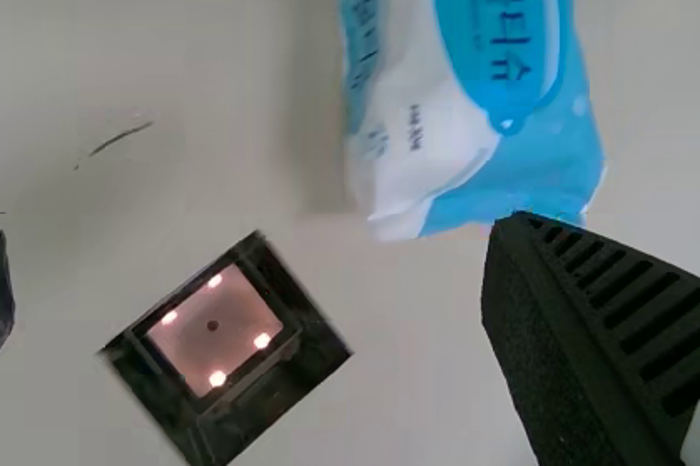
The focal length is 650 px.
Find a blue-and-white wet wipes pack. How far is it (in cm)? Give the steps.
Location: (468, 119)
Edges: (344, 41), (572, 21)
Apparent size = √((572 - 344)² + (41 - 21)²) = 229 px
Real size ≈ 7.3 cm
Distance from the camera = focal length × real size / apparent size = 650 × 7.3 / 229 = 20.7 cm
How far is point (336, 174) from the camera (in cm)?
24.1
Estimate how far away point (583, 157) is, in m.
0.21
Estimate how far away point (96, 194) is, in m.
0.22
